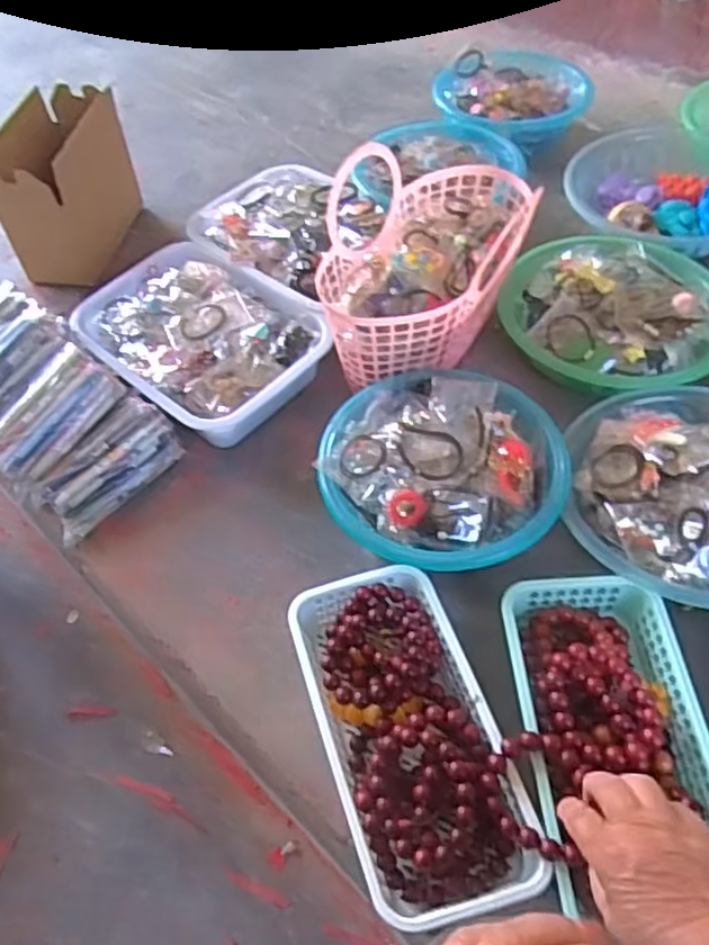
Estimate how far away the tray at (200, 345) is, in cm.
85.5
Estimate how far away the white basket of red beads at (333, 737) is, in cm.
58.3
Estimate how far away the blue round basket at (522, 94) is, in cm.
110.9
